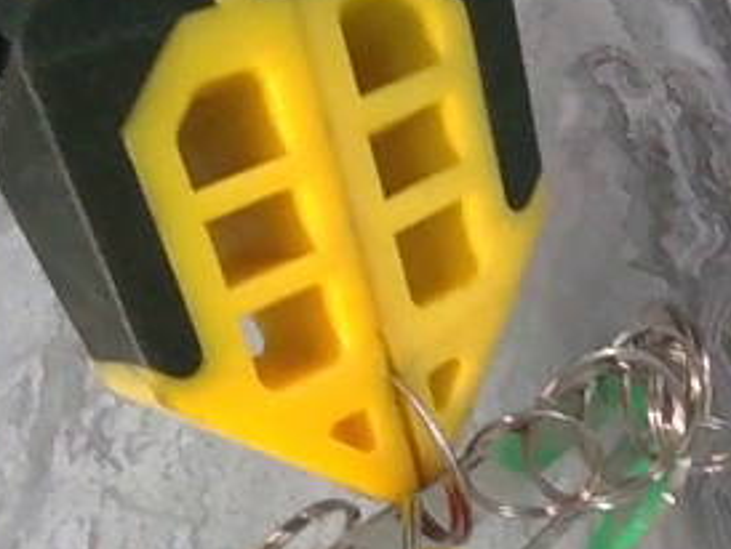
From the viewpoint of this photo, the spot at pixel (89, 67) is 9.1 cm away.
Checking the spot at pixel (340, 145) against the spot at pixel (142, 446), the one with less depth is the spot at pixel (340, 145).
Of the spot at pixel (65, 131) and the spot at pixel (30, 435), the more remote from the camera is the spot at pixel (30, 435).
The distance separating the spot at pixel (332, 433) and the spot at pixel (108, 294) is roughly 2.9 cm.
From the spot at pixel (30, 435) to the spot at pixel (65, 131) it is 23.1 cm.
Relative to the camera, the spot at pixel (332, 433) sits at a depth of 11.4 cm.
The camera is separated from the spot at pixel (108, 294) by 10.0 cm.
